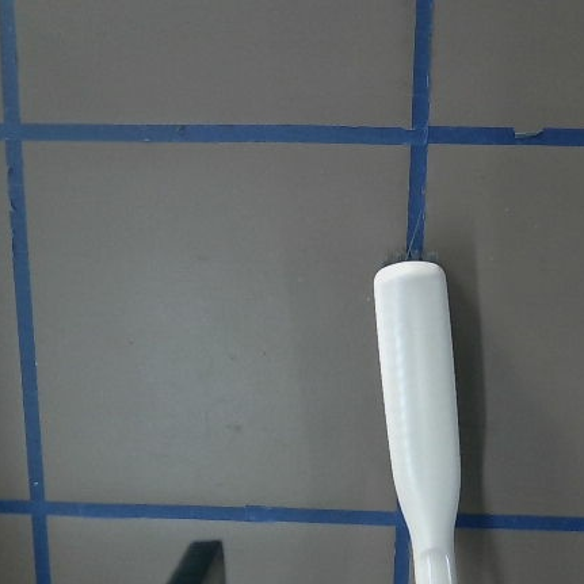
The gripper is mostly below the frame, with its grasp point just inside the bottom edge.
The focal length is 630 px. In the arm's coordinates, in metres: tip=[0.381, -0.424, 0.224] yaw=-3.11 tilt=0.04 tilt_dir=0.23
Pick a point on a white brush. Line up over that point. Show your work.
White brush: pixel (415, 352)
Where the gripper would land: (402, 402)
Offset right in the image ≈ 0.007 m
Offset up in the image ≈ 0.027 m
Image right, in the arm's axes = (cos(yaw), sin(yaw)) = (cos(-3.11), sin(-3.11)) = (-1.000, -0.032)
Image up, in the arm's axes = (-sin(yaw), cos(yaw)) = (0.032, -1.000)
Move = offset right × image right + offset up × image up = 0.007 × (-1.000, -0.032) + 0.027 × (0.032, -1.000) = (-0.006, -0.027) m
Goal = tip + move = (0.381, -0.424) + (-0.006, -0.027) = (0.375, -0.451) m
Distance to move = √((-0.006)² + (-0.027)²) = 0.028 m
Already lined up (within 0.02 m)? 0.028 ≥ 0.02, so no
